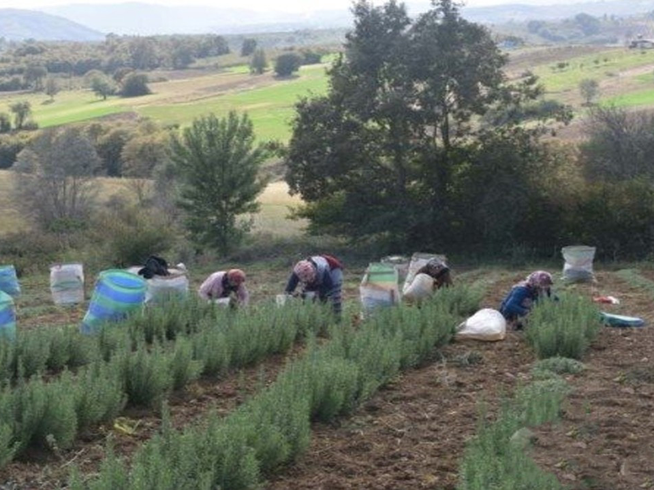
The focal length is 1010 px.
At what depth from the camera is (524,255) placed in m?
22.6

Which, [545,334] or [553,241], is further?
[553,241]

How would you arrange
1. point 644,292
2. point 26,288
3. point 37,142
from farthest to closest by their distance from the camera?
point 37,142 > point 26,288 > point 644,292

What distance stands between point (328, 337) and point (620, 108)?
24.5 meters

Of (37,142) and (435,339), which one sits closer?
(435,339)

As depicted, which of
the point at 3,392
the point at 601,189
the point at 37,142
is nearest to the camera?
the point at 3,392

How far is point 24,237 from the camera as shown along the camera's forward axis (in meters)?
30.6

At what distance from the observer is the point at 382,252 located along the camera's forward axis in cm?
2370

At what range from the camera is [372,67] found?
77.0 feet

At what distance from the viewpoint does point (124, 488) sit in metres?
4.59

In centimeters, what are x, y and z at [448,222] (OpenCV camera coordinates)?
(287, -52, 2387)

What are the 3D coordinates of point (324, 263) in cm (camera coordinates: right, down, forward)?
(-3, 21, 1110)

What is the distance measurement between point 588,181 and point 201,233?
34.0ft

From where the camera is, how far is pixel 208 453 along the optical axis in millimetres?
5225

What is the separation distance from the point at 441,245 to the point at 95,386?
58.8 feet

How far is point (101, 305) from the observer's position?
10343mm

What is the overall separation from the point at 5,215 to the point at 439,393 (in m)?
38.5

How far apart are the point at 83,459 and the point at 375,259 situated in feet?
57.5

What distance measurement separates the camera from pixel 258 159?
24390mm

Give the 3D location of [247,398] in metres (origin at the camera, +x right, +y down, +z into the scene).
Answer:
(-0.57, 1.11, 7.22)

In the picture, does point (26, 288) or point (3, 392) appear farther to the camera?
point (26, 288)

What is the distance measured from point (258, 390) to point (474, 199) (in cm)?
1654

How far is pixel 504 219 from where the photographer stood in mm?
22964
